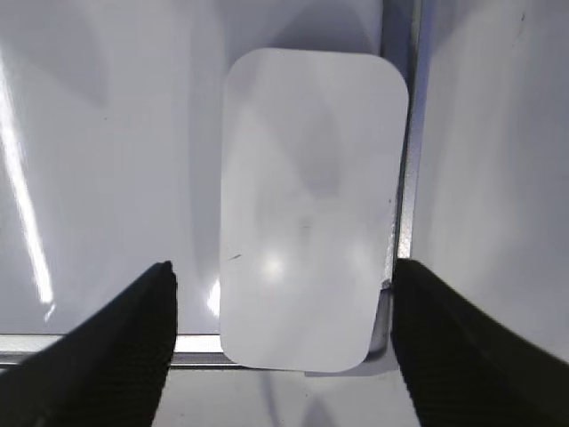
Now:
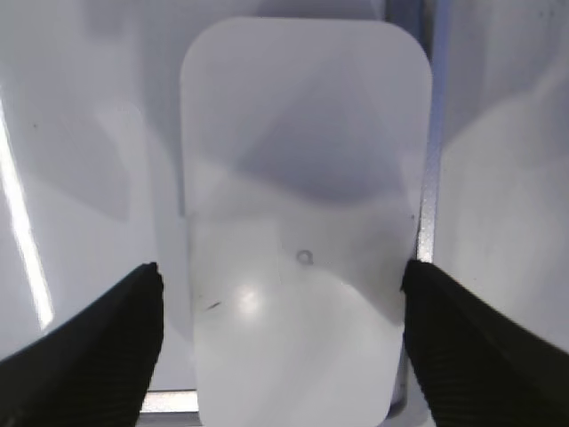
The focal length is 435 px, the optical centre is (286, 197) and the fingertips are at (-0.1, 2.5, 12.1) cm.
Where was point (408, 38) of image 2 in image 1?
[394, 72]
